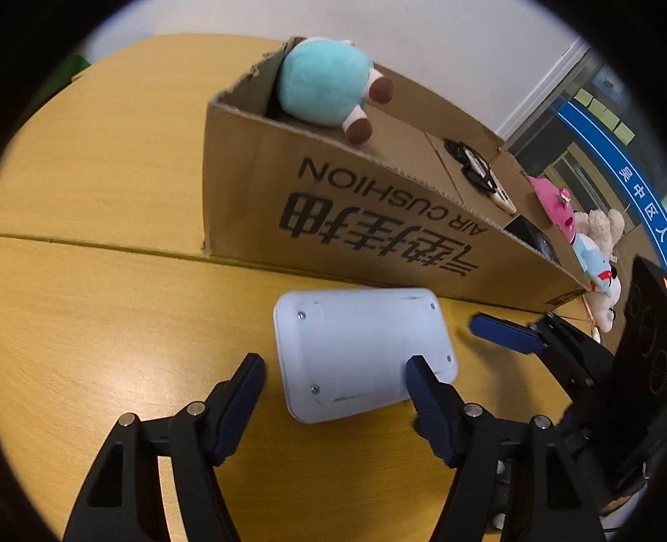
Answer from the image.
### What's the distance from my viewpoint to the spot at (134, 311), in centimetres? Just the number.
10.3

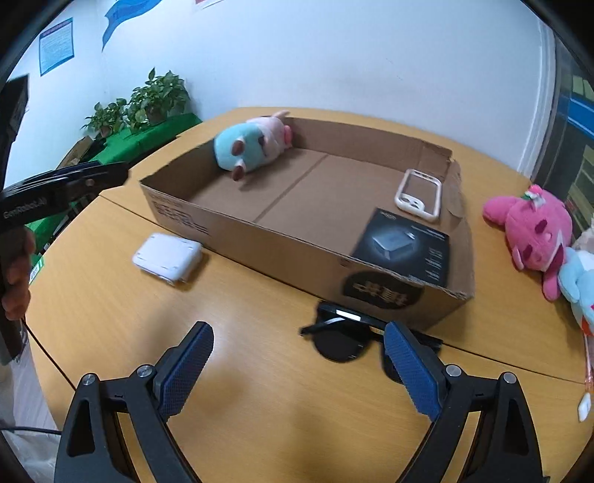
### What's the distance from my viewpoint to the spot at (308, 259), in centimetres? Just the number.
19.4

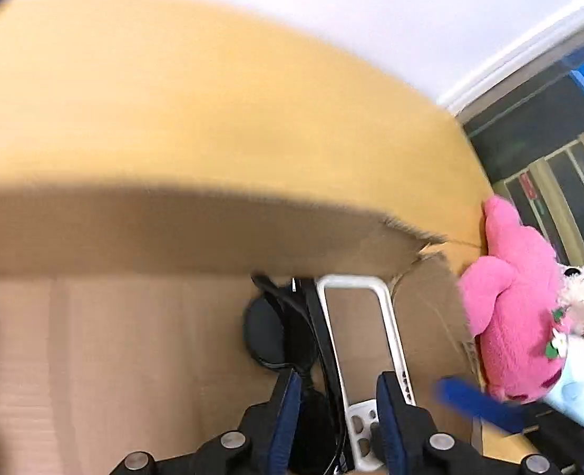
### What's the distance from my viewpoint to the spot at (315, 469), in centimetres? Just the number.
15.9

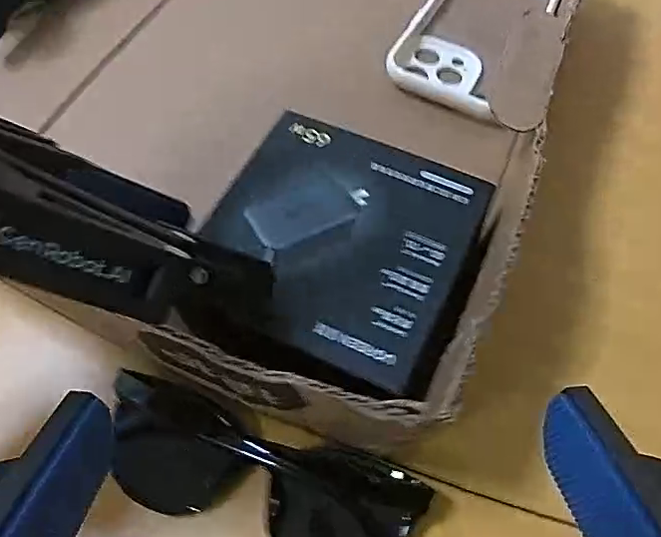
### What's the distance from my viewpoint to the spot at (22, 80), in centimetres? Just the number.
36.6

